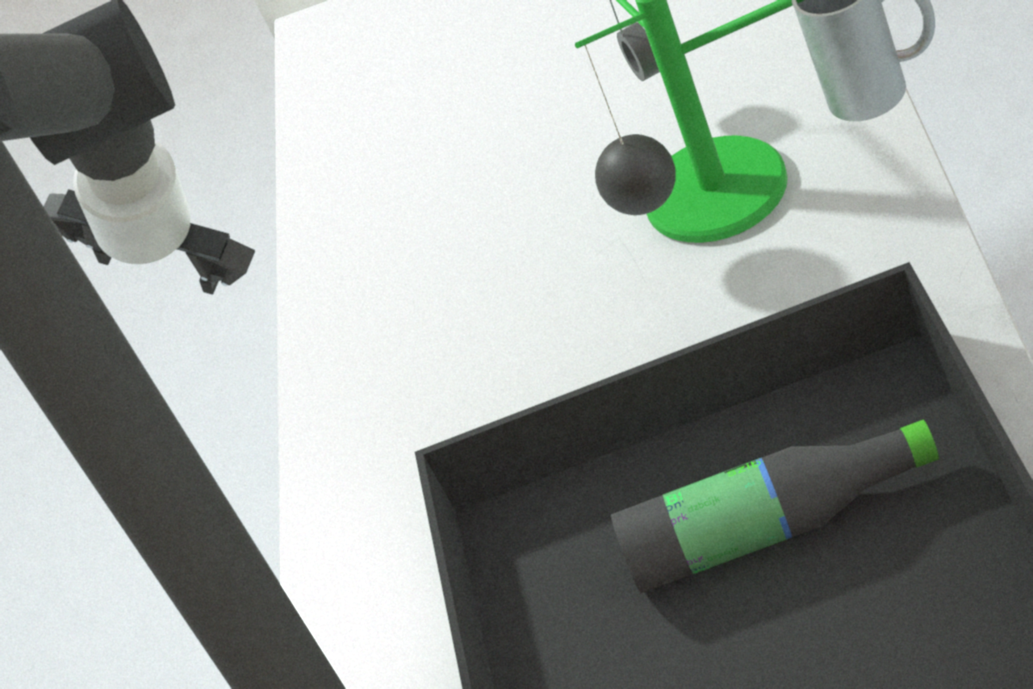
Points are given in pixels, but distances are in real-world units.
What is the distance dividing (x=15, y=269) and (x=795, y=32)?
1005 millimetres

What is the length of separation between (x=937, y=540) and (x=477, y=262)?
0.54 meters

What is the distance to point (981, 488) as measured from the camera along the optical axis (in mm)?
1250

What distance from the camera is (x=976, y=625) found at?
1.18 m

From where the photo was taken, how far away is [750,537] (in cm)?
124.4

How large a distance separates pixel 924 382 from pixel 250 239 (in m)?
2.02

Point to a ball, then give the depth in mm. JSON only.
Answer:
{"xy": [635, 174], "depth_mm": 1424}

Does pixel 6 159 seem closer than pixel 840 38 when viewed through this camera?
Yes

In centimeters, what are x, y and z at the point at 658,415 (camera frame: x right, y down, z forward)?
(11.0, 5.5, 137.2)

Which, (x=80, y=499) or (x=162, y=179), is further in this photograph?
(x=80, y=499)

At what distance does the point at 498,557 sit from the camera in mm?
1353

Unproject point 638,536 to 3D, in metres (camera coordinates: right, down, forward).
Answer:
(0.086, 0.135, 1.248)

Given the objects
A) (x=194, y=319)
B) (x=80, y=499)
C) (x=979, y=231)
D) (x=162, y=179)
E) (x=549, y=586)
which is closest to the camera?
(x=162, y=179)

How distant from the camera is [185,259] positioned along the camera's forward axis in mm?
3206

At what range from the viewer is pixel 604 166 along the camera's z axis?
1.44 m

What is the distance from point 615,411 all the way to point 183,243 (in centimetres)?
36.1

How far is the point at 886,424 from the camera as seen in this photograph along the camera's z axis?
1318 millimetres

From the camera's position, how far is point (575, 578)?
1.31m
